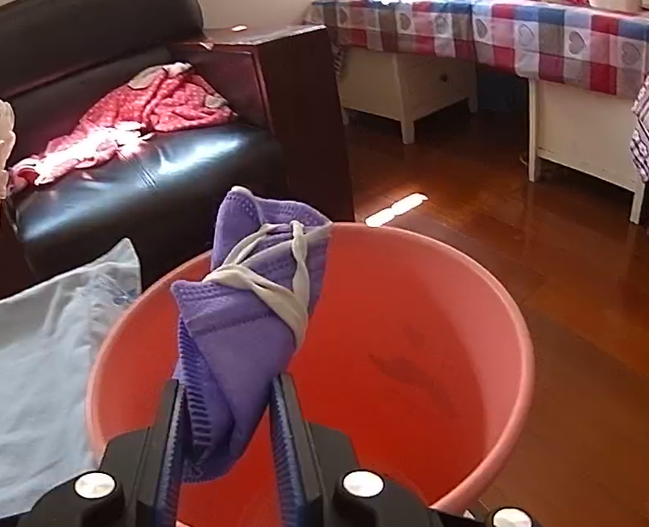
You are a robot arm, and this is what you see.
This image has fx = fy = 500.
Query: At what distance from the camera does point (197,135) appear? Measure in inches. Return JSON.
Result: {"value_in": 40.7}
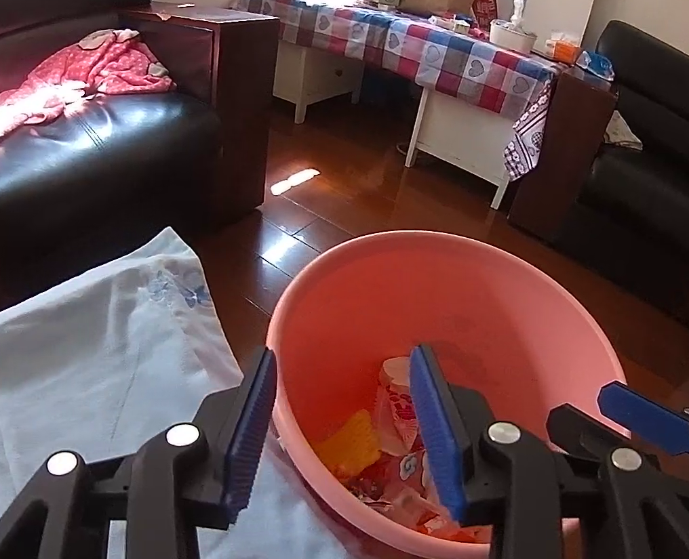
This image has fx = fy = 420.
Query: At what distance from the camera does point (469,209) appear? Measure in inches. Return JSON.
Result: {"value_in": 52.3}
